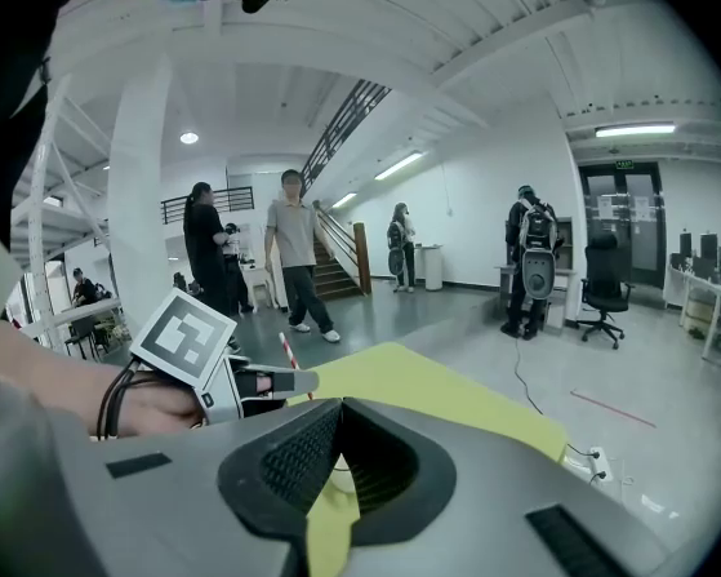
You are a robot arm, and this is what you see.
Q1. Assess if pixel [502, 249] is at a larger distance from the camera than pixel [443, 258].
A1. no

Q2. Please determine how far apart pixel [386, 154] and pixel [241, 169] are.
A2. 5.66 meters

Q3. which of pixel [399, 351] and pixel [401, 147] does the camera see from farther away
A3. pixel [401, 147]

